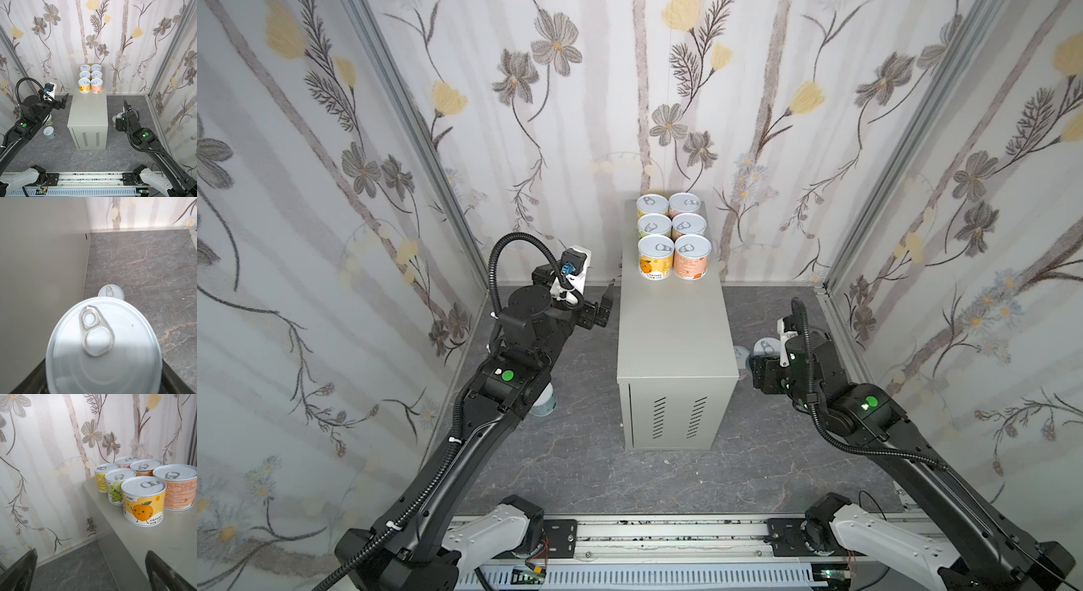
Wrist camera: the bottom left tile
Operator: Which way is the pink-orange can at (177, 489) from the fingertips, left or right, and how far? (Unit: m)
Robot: Estimate: 0.157 meters right.
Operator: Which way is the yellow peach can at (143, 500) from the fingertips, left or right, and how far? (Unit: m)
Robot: Estimate: 0.088 meters right.
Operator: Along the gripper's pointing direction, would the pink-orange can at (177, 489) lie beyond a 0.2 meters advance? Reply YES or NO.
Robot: NO.
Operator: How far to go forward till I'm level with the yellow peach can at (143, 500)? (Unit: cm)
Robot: Close to 9.0 centimeters.
